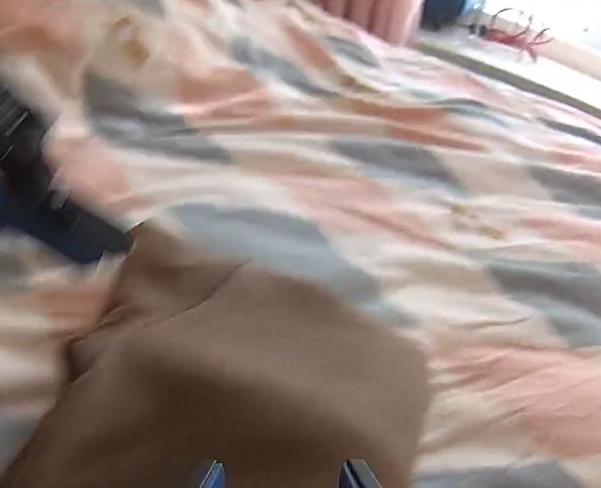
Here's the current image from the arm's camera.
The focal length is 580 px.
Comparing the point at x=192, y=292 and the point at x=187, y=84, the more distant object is the point at x=187, y=84.
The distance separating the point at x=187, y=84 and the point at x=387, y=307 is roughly 0.41 m.
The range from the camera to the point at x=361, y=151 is 0.66 m.
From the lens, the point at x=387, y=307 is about 0.42 m away.
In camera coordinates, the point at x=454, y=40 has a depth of 1.89 m.
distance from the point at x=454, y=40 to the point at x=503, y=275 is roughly 1.61 m
